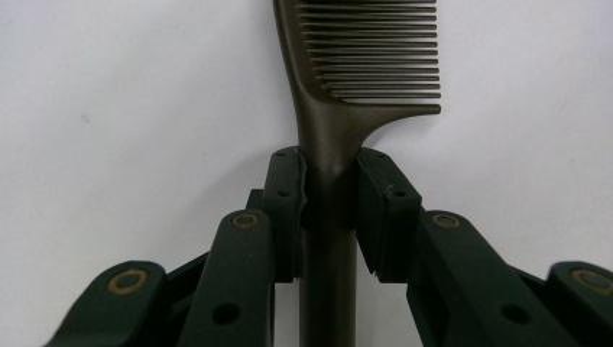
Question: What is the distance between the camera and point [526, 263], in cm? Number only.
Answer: 11.5

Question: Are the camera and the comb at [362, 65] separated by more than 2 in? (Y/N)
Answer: Y

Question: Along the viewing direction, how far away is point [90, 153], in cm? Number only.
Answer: 11.1

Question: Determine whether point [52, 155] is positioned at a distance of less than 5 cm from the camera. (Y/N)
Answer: N

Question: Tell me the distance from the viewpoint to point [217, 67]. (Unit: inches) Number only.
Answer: 4.3

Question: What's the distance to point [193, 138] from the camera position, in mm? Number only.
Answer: 110

